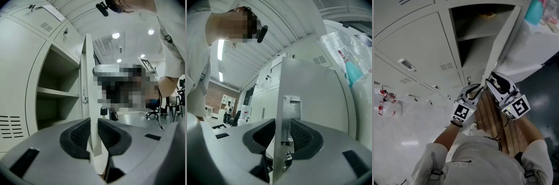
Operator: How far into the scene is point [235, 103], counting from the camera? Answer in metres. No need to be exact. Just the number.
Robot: 3.7
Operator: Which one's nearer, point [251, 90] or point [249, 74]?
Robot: point [249, 74]
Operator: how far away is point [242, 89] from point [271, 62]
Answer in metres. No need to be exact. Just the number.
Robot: 4.3
